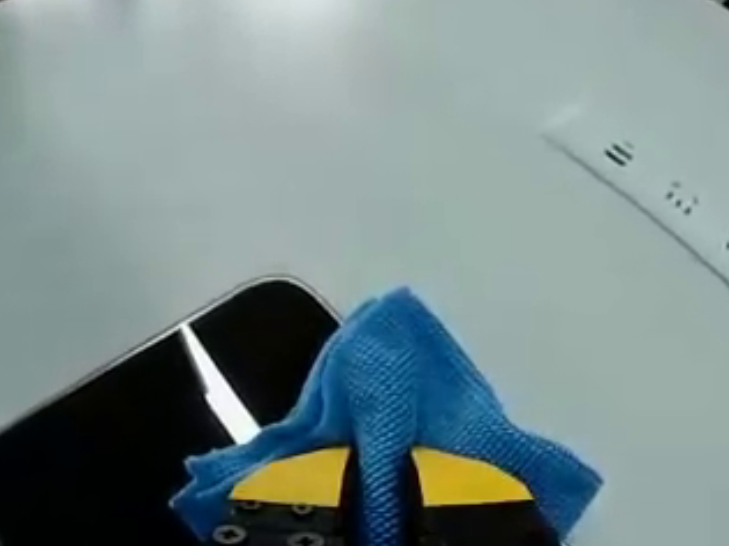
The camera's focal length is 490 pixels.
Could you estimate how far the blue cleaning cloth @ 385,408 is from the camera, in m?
0.121
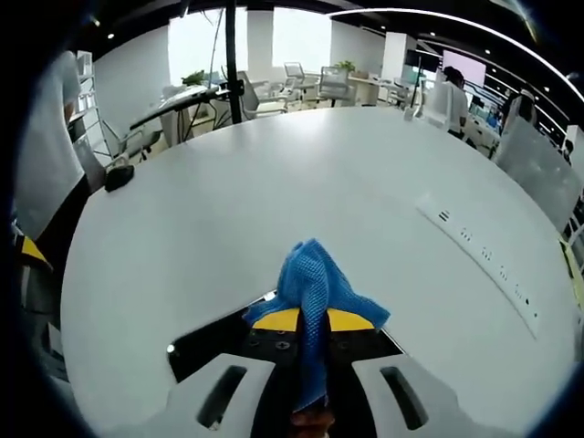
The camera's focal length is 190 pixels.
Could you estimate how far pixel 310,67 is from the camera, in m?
3.403
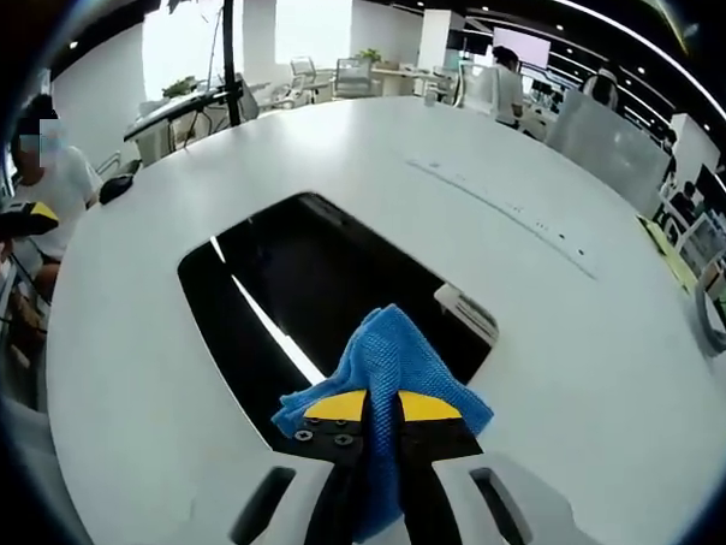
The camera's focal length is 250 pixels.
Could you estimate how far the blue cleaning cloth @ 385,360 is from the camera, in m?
0.118
